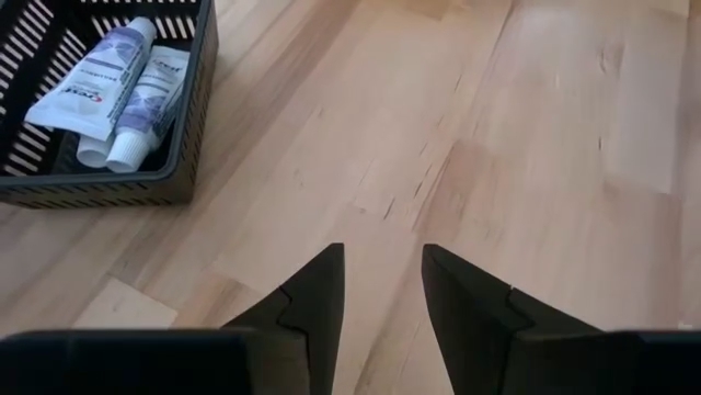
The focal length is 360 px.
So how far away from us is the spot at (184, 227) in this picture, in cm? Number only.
19.4
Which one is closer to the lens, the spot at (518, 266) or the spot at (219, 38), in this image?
spot at (518, 266)
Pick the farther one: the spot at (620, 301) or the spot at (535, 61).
spot at (535, 61)
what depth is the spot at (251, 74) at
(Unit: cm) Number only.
24.7
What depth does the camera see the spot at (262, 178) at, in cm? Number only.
21.0
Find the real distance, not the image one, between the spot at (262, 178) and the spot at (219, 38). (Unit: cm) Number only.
12.7
